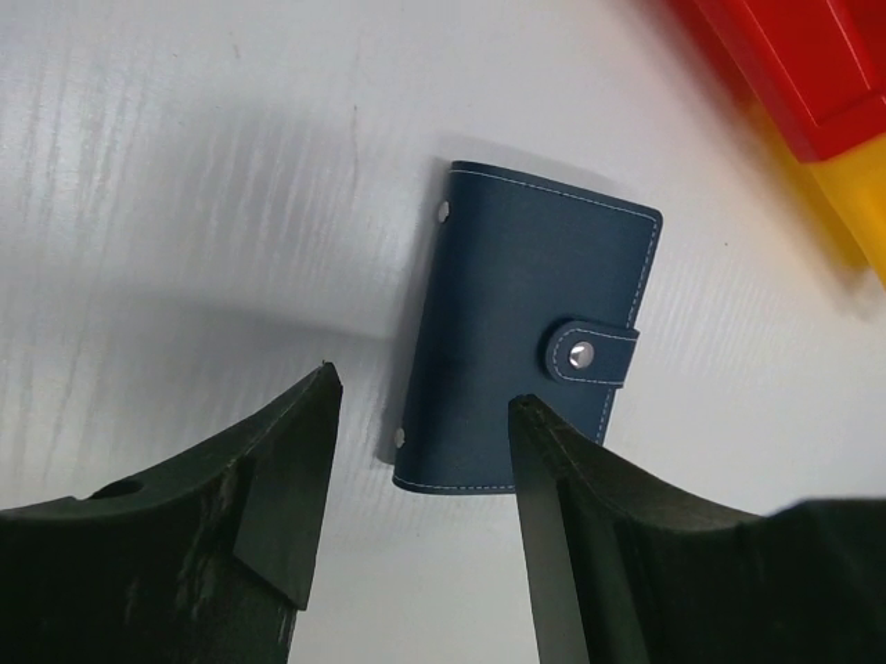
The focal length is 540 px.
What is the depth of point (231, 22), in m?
0.137
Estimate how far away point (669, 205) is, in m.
0.207
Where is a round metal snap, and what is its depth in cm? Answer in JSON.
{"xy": [583, 352], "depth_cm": 17.9}
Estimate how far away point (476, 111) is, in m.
0.168
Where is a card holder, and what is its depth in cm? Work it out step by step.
Pixel: (543, 262)
Edges: (493, 492), (559, 182)
Size in pixels = √((559 - 493)² + (492 - 182)²) = 317 px
Actual size ≈ 10.3 cm
Depth = focal length × actual size / size in pixels = 540 × 10.3 / 317 = 17.5 cm
